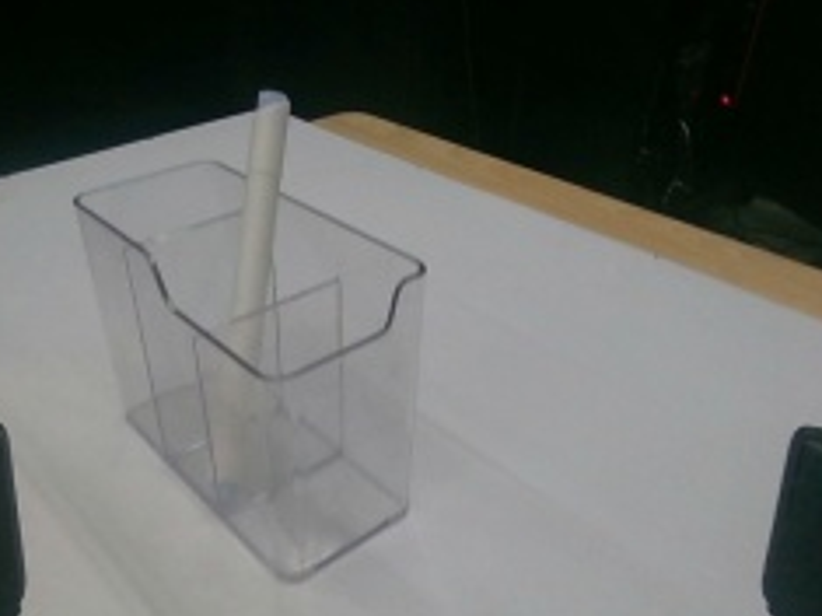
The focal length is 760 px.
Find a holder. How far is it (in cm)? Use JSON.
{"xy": [267, 383], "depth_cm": 21.0}
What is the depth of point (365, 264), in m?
0.252
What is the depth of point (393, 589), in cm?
26.2
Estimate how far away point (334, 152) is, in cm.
62.0
